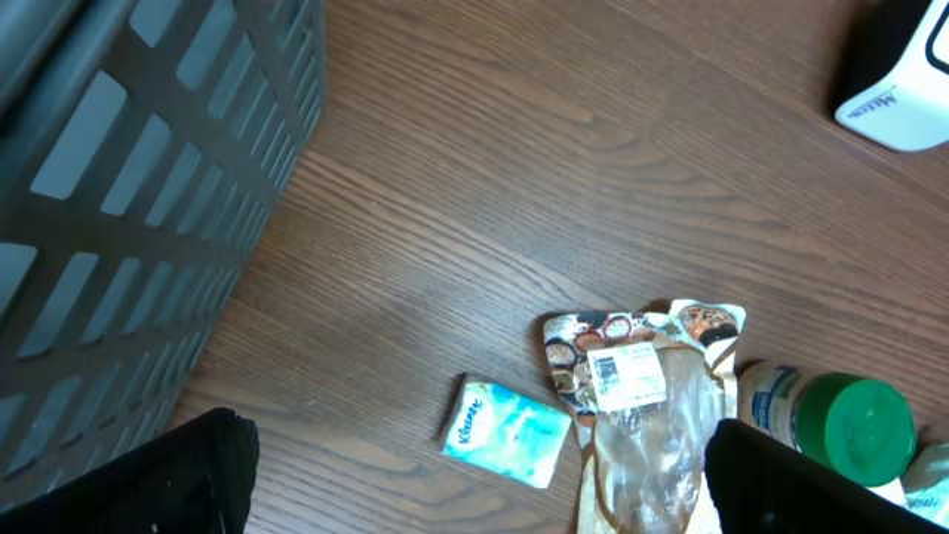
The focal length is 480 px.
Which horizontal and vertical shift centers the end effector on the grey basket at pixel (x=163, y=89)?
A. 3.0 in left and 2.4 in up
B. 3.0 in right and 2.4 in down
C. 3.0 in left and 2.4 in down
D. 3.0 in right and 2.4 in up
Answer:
A
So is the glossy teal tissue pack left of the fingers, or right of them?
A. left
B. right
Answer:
B
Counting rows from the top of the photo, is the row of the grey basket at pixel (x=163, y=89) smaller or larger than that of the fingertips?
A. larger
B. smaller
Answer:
B
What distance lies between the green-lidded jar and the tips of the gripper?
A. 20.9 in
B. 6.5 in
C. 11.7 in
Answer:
C
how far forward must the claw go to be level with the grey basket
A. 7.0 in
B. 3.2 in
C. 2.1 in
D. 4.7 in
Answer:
C
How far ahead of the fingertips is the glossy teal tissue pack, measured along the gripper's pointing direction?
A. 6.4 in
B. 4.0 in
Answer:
A
